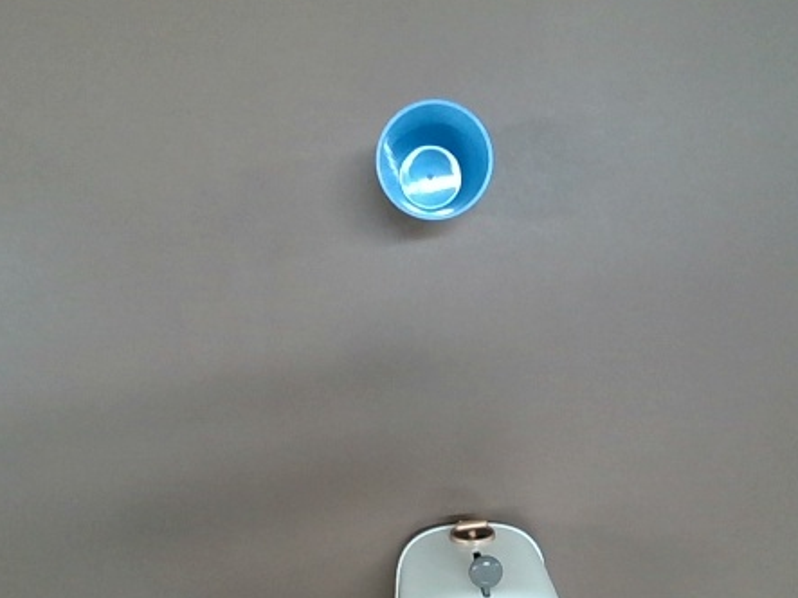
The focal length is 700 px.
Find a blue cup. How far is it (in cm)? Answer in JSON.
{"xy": [433, 155], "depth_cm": 55.5}
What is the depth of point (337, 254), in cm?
60.8
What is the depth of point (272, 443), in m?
0.637
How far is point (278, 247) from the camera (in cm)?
60.8
